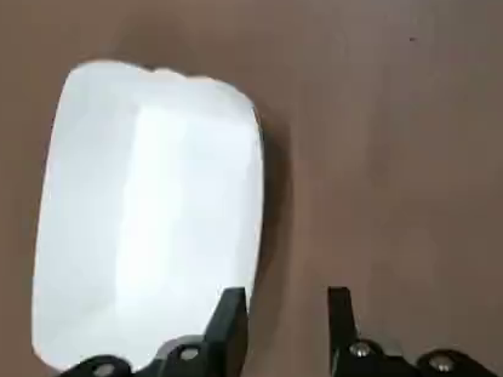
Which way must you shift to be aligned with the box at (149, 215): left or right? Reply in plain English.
Easy: left.

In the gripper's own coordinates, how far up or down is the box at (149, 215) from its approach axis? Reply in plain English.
Around 0.4 cm up, I think.

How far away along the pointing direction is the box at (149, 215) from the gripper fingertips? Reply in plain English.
Close to 9.8 cm.

